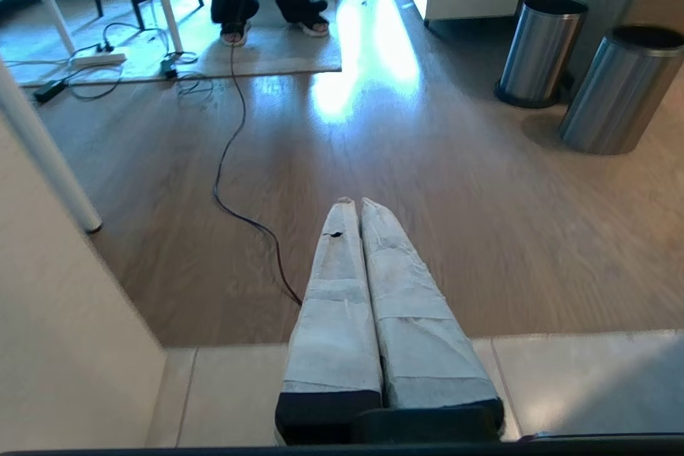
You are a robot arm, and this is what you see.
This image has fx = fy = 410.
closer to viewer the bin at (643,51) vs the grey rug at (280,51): The bin
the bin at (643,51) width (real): 0.2 m
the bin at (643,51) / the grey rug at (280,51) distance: 1.3 m
